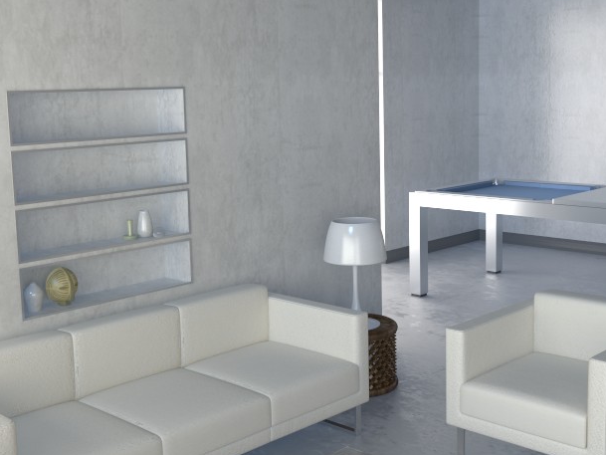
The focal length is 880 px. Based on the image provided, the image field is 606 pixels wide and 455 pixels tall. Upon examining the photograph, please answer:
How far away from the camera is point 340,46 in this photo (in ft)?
16.7

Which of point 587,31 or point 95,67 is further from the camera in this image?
point 587,31

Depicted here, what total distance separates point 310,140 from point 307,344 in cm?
123

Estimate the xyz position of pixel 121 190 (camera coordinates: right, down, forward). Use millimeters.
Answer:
(-845, -172, 4110)

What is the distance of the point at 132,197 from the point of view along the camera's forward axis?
13.6 ft

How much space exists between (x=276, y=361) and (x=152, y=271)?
34.0 inches

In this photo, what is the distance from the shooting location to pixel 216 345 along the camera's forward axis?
4308mm

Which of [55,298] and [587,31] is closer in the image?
[55,298]

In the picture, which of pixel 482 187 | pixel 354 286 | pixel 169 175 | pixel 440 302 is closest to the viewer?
pixel 169 175

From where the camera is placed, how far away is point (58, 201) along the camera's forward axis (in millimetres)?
3886

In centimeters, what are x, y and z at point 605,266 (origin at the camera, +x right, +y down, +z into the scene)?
(268, 34, 784)

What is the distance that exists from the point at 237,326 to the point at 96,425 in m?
1.11

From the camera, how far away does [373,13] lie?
527cm

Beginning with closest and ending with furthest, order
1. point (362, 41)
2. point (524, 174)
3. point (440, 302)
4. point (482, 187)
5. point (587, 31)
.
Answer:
point (362, 41) → point (440, 302) → point (482, 187) → point (587, 31) → point (524, 174)

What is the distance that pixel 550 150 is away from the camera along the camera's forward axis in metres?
8.57

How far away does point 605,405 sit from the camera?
11.1ft

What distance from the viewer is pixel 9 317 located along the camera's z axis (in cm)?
377

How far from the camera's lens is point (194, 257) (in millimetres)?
4468

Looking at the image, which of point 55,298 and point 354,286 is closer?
point 55,298

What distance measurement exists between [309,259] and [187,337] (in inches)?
44.1

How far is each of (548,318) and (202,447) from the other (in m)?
1.75

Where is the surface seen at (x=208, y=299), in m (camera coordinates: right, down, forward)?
(-0.46, 0.35, 4.27)

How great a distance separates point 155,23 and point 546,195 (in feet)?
11.9
